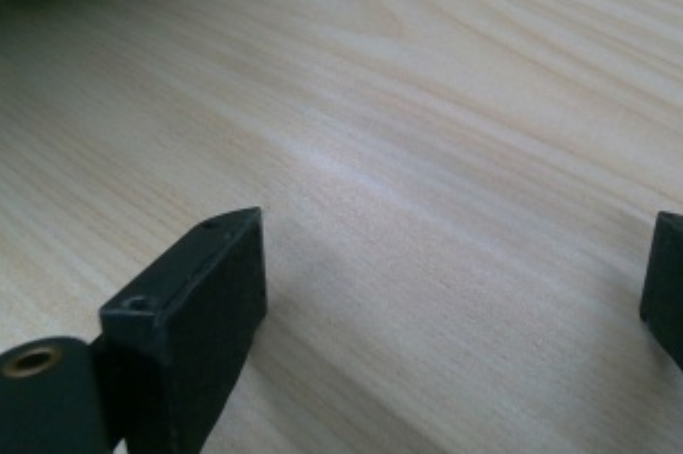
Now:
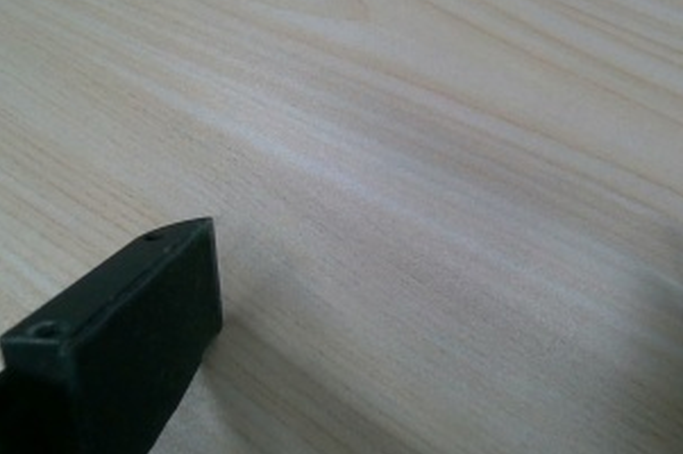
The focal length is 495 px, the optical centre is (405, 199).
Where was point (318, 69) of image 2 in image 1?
[354, 81]
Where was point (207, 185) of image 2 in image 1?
[246, 187]
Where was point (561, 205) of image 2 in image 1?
[584, 218]
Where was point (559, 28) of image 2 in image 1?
[585, 50]
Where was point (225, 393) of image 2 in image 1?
[259, 385]
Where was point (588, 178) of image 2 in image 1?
[611, 193]
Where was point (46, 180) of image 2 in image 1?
[95, 177]
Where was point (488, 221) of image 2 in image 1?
[514, 231]
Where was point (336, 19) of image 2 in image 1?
[372, 35]
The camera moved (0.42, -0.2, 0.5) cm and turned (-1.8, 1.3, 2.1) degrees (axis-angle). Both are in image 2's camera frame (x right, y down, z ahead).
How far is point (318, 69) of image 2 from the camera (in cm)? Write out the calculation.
Match in image 1: (354, 81)
Lens distortion: small
Corrected for the turn = (354, 81) rotated by (1.8, -1.3, -2.1) degrees = (338, 66)
Shift in x = 338 − 318 = 20 px
Pixels from centre = 338 − 405 = -67 px
Depth = (focal length × move right − pixels from centre × move ahead) ÷ shift = (495 × 0.42 − (-67) × 0.5) ÷ 20 = (207.9 − (-33.5)) ÷ 20 = 241.4 ÷ 20 = 12.1 cm
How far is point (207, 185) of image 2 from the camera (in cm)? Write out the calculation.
Match in image 1: (246, 187)
Lens distortion: small
Corrected for the turn = (246, 187) rotated by (1.8, -1.3, -2.1) degrees = (233, 177)
Shift in x = 233 − 207 = 26 px
Pixels from centre = 233 − 405 = -172 px
Depth = (focal length × move right − pixels from centre × move ahead) ÷ shift = (495 × 0.42 − (-172) × 0.5) ÷ 26 = (207.9 − (-86)) ÷ 26 = 293.9 ÷ 26 = 11.3 cm
